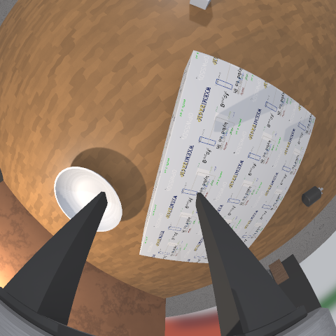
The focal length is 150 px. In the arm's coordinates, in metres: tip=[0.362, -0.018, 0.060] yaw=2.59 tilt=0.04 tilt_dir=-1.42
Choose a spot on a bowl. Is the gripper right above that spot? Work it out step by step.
Bowl: at (84, 190)
Going straight down, the gripper lands at: (159, 151)
Error right in the image ≈ -0.135 m
Error up in the image ≈ -0.068 m
Image right, in the arm's axes = (cos(yaw), sin(yaw)) = (cos(2.59), sin(2.59)) = (-0.852, 0.524)
Image up, in the arm's axes = (-sin(yaw), cos(yaw)) = (-0.524, -0.852)
Move = error right × image right + error up × image up = -0.135 × (-0.852, 0.524) + (-0.068) × (-0.524, -0.852) = (0.151, -0.013) m
New position = tip + move = (0.362, -0.018) + (0.151, -0.013) = (0.513, -0.031) m
Length of the move = √(0.151² + (-0.013)²) = 0.152 m
Lined up (within 0.02 m)? 0.152 ≥ 0.02, so no
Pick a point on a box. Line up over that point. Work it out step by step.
Box: at (223, 157)
Going straight down, the gripper lands at: (159, 151)
Error right in the image ≈ 0.064 m
Error up in the image ≈ 0.017 m (as if seen from straight overhead; perspective puts the point's pixel below the landing spot)
Image right, in the arm's axes = (cos(yaw), sin(yaw)) = (cos(2.59), sin(2.59)) = (-0.852, 0.524)
Image up, in the arm's axes = (-sin(yaw), cos(yaw)) = (-0.524, -0.852)
Move = error right × image right + error up × image up = 0.064 × (-0.852, 0.524) + 0.017 × (-0.524, -0.852) = (-0.063, 0.019) m
New position = tip + move = (0.362, -0.018) + (-0.063, 0.019) = (0.299, 0.001) m
Length of the move = √((-0.063)² + 0.019²) = 0.066 m
Lined up already (within 0.02 m)? 0.066 ≥ 0.02, so no
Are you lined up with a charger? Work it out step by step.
Charger: at (311, 196)
Going straight down, the gripper lands at: (159, 151)
Error right in the image ≈ 0.328 m
Error up in the image ≈ -0.080 m
Image right, in the arm's axes = (cos(yaw), sin(yaw)) = (cos(2.59), sin(2.59)) = (-0.852, 0.524)
Image up, in the arm's axes = (-sin(yaw), cos(yaw)) = (-0.524, -0.852)
Move = error right × image right + error up × image up = 0.328 × (-0.852, 0.524) + (-0.080) × (-0.524, -0.852) = (-0.238, 0.240) m
New position = tip + move = (0.362, -0.018) + (-0.238, 0.240) = (0.124, 0.222) m
Length of the move = √((-0.238)² + 0.240²) = 0.338 m
Lined up (within 0.02 m)? 0.338 ≥ 0.02, so no
